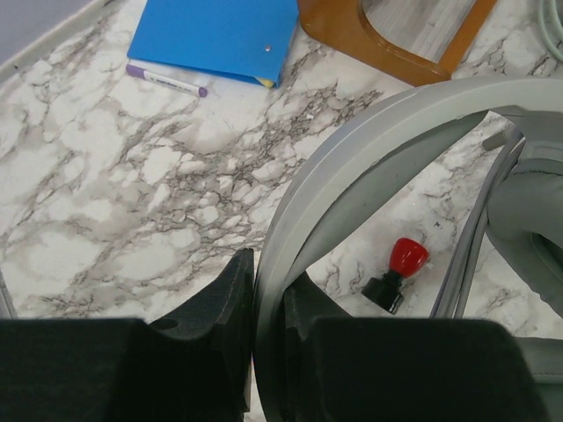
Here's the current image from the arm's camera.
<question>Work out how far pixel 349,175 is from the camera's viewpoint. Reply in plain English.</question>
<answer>The distance between the lens and pixel 349,175 is 9.8 cm.</answer>
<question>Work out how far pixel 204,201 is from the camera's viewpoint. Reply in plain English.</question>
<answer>The distance between the lens and pixel 204,201 is 43.0 cm.</answer>
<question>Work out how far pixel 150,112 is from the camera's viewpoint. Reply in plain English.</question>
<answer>The distance between the lens and pixel 150,112 is 46.0 cm.</answer>
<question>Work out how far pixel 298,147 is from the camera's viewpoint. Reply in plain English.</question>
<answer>The distance between the lens and pixel 298,147 is 42.1 cm.</answer>
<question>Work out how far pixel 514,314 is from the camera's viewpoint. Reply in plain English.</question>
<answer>The distance between the lens and pixel 514,314 is 35.7 cm.</answer>
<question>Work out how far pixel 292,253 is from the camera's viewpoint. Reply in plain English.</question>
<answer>The distance between the lens and pixel 292,253 is 10.1 cm.</answer>
